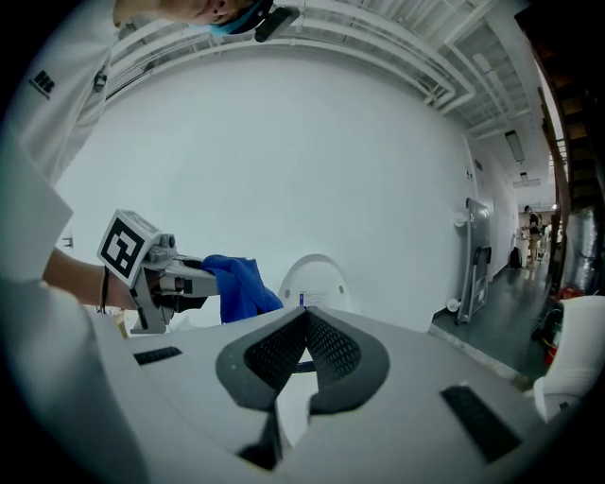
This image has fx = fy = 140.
Input: Compare the depth of point (435, 254) and point (240, 133); which is closer to the camera?
Output: point (240, 133)
Input: Guess how far point (352, 108) is from the lens. In m, please. Just the number.
Output: 0.736
Input: quick check: point (228, 251) or point (427, 240) closer to cam?
Output: point (228, 251)
Input: need distance point (352, 108) to point (435, 254)
In m, please. Just the number.
Output: 1.237
Input: Point (427, 240) is how far from point (316, 287)? In m, please. Just the number.
Output: 0.904
Input: Distance between point (228, 251) and point (240, 133) please
In m, please. Just the number.
Output: 0.628
Input: Find the depth of point (210, 311). In m, please. Just the number.
Output: 0.578
